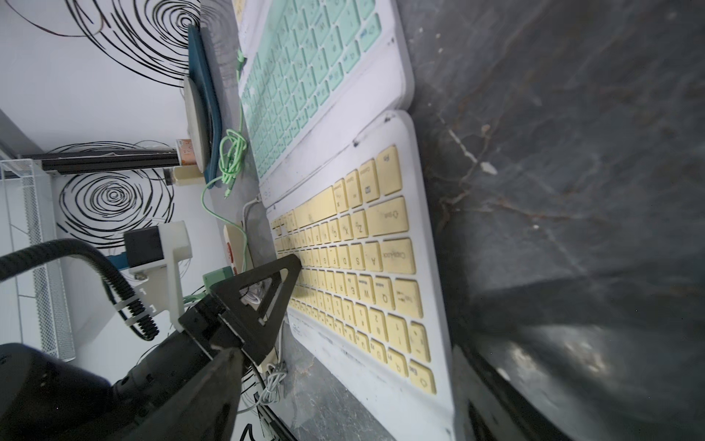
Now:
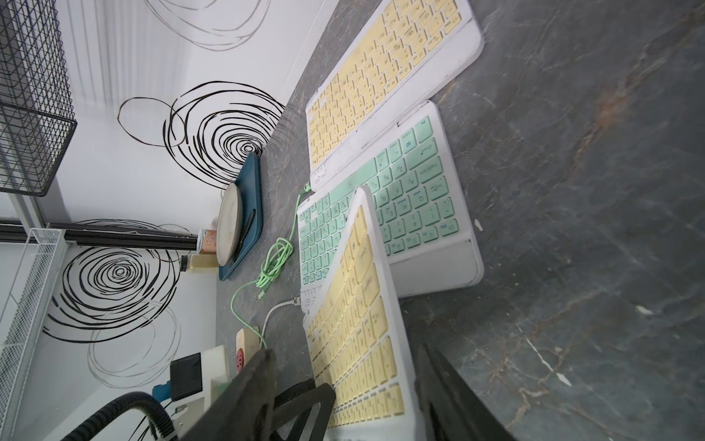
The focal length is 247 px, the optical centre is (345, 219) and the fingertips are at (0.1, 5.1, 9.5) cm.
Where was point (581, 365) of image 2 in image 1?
[511, 139]
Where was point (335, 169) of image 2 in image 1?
[255, 12]
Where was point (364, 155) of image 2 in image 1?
out of view
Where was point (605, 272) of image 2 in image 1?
out of view
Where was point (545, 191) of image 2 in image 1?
out of view
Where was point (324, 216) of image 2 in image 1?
[259, 87]
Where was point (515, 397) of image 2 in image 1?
[435, 211]
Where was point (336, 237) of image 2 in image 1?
[271, 110]
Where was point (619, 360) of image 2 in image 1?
[564, 108]
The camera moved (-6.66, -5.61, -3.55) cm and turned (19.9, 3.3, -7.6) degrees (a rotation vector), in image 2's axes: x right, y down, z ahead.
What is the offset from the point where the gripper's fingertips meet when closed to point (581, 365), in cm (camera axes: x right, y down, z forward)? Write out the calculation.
Same point in image 1: (511, 139)
Lens distortion: small, but non-square pixels can throw off triangulation
Depth by eye ≈ 12.3 cm
Right of the camera ≈ 11.8 cm
Down from the camera ≈ 6.8 cm
Offset = (right, down, depth) − fingertips = (11.8, 6.8, 12.3) − (0.1, 5.1, 9.5) = (11.7, 1.7, 2.8) cm
Between the fingers? no
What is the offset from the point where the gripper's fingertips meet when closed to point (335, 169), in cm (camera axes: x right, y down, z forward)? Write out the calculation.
Same point in image 1: (255, 12)
Lens distortion: small
Corrected for the turn = (255, 12) rotated by (-19.9, -3.3, 7.6) degrees = (276, 118)
Parallax in x = 276 − 335 = -59 px
Pixels from centre = 276 − 345 = -69 px
Depth = (focal length × move right − pixels from centre × move ahead) ÷ parallax = (247 × (-6.66) − (-69) × (-3.55)) ÷ (-59) = (-1645.02 − 244.95) ÷ (-59) = -1889.97 ÷ (-59) = 32.0 cm
Right of the camera ≈ -1.3 cm
Down from the camera ≈ -6.2 cm
Offset = (right, down, depth) − fingertips = (-1.3, -6.2, 32.0) − (0.1, 5.1, 9.5) = (-1.4, -11.3, 22.5) cm
Between the fingers? no
